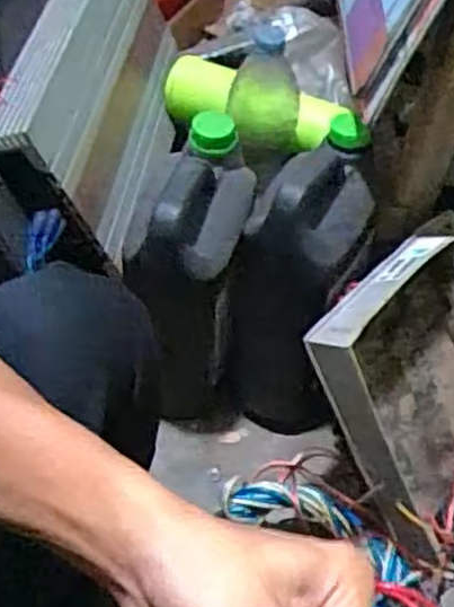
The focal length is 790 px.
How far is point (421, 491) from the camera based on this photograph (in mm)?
882

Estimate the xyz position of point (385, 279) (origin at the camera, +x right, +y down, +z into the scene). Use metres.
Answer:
(0.161, -0.024, 0.783)

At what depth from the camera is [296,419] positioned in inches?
37.41

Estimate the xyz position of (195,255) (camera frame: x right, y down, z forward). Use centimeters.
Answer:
(-3.1, -4.8, 78.6)

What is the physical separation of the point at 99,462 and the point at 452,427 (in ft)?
2.105

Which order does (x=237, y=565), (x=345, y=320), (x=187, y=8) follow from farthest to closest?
(x=187, y=8)
(x=345, y=320)
(x=237, y=565)

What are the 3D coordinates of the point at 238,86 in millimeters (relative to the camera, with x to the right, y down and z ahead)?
(13, -242, 866)

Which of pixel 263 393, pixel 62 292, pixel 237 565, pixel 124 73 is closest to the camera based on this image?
pixel 237 565

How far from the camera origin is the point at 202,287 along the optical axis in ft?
2.614

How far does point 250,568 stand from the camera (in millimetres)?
300

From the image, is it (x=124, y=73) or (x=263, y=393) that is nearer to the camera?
(x=263, y=393)

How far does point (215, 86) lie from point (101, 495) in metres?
0.757

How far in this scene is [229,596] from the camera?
0.293 meters

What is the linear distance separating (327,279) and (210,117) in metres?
0.214

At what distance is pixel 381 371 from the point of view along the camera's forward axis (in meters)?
0.842

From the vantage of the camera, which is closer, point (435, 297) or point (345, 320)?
point (345, 320)

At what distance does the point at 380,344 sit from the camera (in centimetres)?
83.3

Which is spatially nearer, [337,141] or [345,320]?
[345,320]

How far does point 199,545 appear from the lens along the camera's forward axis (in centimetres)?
31.2

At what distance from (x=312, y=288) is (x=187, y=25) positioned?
0.810m

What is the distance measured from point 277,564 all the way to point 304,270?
517 mm

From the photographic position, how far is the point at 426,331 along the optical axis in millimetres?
867

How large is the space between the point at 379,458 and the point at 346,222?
0.789ft
